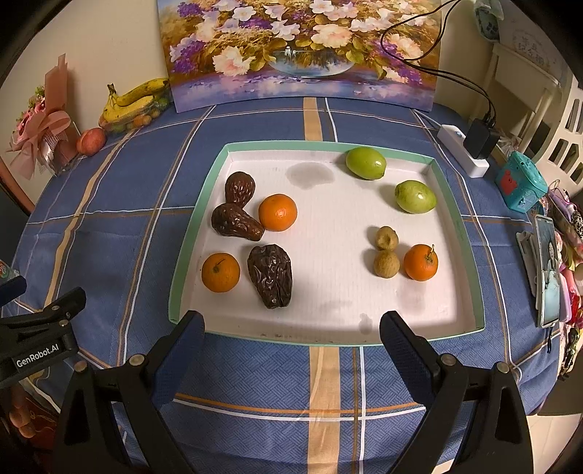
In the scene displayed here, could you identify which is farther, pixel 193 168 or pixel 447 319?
pixel 193 168

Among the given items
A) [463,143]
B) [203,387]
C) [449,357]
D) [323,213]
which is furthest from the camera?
[463,143]

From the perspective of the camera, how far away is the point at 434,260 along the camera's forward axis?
6.90 inches

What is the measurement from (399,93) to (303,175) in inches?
13.02

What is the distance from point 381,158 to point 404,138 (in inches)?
5.23

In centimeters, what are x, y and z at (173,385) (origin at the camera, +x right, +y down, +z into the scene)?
(-4.5, 5.2, 6.6)

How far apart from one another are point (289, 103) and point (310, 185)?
0.230 m

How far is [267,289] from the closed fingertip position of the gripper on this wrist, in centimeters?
5.3

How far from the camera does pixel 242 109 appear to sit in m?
0.362

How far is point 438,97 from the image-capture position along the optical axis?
0.390 m

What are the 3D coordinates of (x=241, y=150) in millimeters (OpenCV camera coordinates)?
(-64, -131, 270)

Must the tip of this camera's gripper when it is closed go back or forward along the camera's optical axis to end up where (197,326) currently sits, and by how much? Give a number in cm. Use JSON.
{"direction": "back", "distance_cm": 3.5}

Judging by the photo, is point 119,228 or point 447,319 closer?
point 447,319

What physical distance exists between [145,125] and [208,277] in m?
0.470

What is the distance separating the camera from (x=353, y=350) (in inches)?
6.81

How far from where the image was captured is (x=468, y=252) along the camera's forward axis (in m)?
0.182

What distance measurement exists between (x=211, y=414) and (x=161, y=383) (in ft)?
0.430

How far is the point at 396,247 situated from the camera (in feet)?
0.702

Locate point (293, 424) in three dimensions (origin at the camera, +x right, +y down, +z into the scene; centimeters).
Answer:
(0.2, 14.2, 14.3)

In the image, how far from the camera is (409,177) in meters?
0.261

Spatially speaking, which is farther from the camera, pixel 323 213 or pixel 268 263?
pixel 323 213

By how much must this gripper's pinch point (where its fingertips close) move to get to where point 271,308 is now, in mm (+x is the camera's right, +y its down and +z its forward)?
(-17, 11, 51)

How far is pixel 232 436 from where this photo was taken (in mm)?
136

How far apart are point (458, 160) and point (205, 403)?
0.486 meters

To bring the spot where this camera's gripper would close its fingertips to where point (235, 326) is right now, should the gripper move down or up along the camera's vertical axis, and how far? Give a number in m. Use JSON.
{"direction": "down", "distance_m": 0.031}

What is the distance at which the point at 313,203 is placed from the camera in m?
0.244

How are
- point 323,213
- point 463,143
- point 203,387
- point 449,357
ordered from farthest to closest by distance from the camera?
point 463,143 > point 323,213 > point 203,387 > point 449,357
